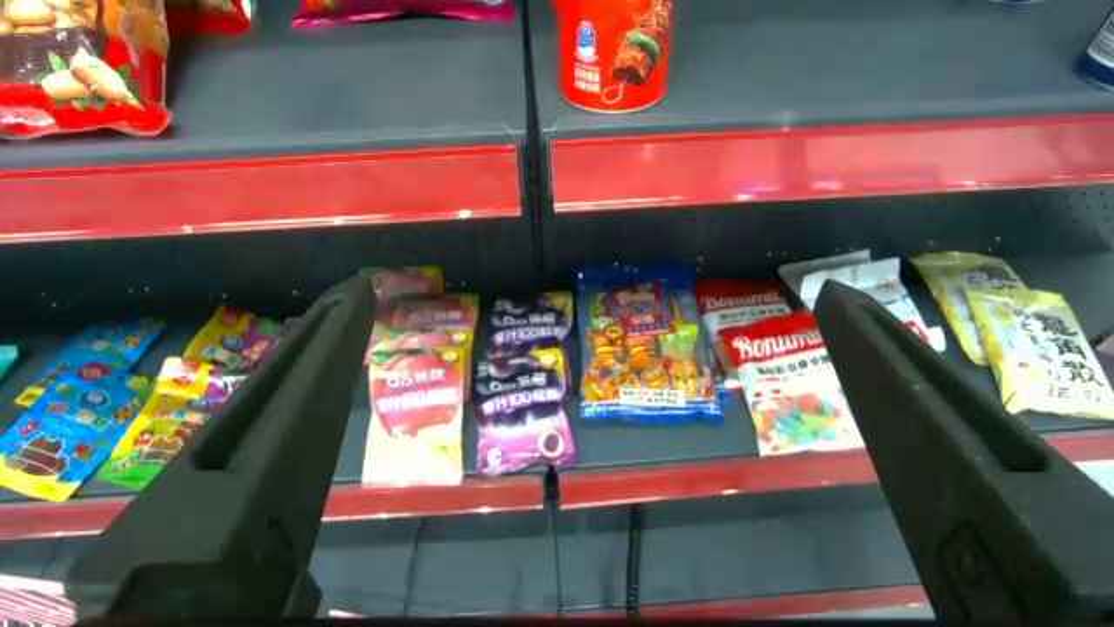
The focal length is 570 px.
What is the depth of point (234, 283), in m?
0.77
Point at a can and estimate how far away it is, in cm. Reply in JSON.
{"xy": [613, 32], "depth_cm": 29.4}
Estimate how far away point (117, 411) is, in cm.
67.3
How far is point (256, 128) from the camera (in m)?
0.32
